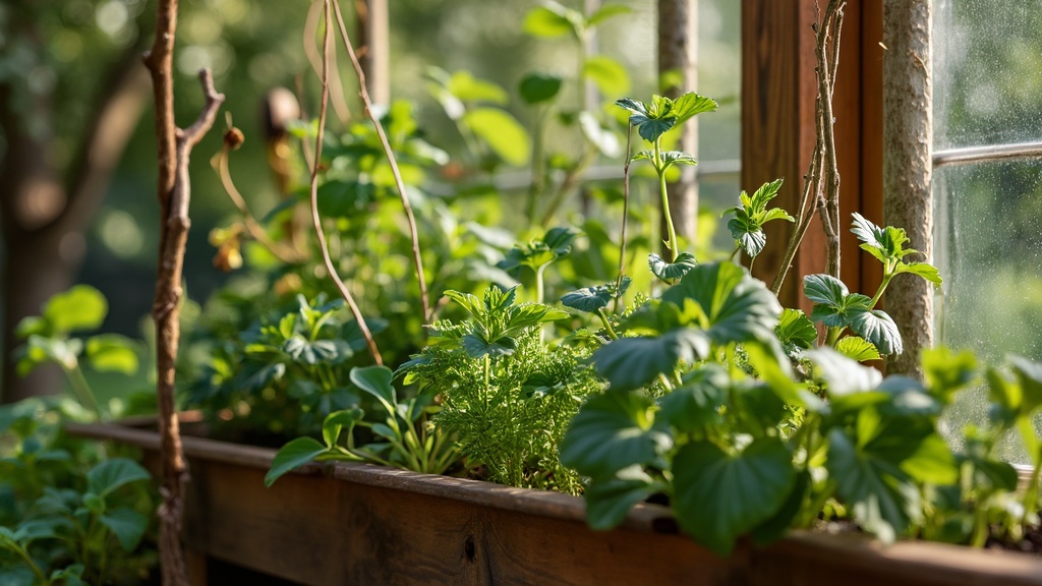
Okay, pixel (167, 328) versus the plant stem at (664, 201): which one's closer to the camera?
The plant stem at (664, 201).
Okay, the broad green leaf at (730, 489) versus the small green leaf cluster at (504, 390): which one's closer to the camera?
The broad green leaf.
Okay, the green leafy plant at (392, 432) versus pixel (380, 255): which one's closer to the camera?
The green leafy plant at (392, 432).
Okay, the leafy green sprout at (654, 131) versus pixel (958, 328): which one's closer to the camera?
The leafy green sprout at (654, 131).
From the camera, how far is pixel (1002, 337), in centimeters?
Roughly 108.6 cm.
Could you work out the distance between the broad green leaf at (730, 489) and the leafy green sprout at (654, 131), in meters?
Roughly 0.285 m.
